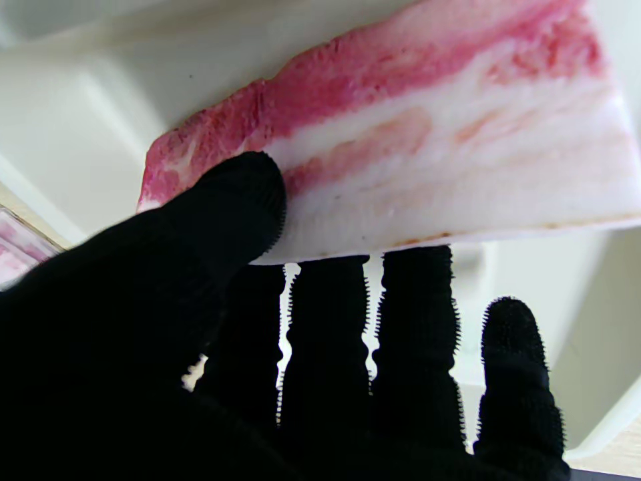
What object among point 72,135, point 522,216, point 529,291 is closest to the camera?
point 522,216

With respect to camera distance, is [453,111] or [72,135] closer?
[453,111]

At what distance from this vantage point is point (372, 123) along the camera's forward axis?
94 millimetres

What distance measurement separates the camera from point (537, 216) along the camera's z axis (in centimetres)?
7.9

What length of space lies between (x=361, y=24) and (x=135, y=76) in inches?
3.32

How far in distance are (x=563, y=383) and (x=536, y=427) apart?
0.480 ft

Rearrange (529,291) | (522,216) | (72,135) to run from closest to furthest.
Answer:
(522,216)
(72,135)
(529,291)

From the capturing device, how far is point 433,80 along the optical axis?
8.8cm

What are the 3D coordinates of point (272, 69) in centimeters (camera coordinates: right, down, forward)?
(-1.6, -5.7, 12.0)

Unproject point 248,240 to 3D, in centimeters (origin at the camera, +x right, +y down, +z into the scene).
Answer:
(-1.5, 0.0, 7.3)

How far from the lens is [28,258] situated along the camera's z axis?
0.240 meters

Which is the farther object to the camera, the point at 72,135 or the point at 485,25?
the point at 72,135

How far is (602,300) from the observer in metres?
0.170

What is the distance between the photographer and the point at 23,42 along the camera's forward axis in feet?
0.289

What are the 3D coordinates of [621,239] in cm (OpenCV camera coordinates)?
(11.6, 0.0, 15.0)

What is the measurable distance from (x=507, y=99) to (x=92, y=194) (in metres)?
0.157

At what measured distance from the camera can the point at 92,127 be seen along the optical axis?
14.2 cm

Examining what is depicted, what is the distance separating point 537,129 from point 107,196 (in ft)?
0.533

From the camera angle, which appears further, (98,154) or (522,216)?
(98,154)

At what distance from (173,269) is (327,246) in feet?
0.157

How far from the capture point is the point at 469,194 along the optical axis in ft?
0.279

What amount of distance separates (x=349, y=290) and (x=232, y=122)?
6.6 cm

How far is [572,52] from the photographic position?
0.076 m
